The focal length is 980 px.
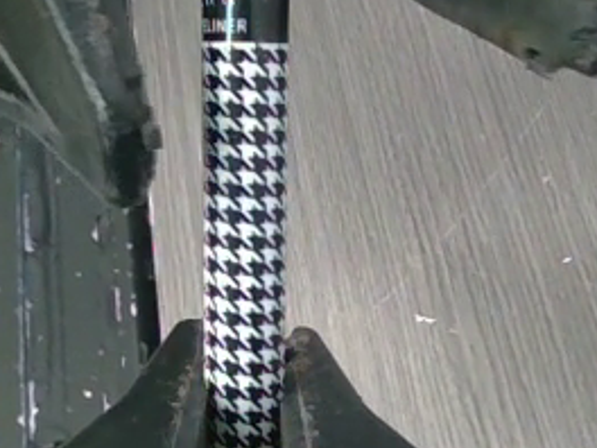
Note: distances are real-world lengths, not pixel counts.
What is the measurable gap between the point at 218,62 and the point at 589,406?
27.2cm

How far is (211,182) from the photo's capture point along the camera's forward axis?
4.32 inches

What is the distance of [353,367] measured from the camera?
382 millimetres

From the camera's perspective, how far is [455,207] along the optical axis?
393 mm

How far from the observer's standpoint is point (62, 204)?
0.475 m

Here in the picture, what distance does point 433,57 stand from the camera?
0.425 m

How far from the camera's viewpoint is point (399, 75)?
1.405 ft

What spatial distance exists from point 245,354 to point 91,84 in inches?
1.41

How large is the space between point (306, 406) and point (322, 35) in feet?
1.195

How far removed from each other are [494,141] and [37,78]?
30.2 cm

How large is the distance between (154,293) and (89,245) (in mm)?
44

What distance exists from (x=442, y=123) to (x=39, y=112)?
1.006 ft

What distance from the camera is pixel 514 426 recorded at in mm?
349

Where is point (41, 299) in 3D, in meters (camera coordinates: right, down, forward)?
(-0.121, 0.036, 0.457)

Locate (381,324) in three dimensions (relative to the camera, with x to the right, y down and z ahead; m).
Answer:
(0.032, 0.040, 0.386)

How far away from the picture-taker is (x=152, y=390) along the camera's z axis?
112mm

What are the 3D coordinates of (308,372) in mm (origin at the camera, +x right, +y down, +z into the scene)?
(1, 18, 119)

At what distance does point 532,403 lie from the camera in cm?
35.0
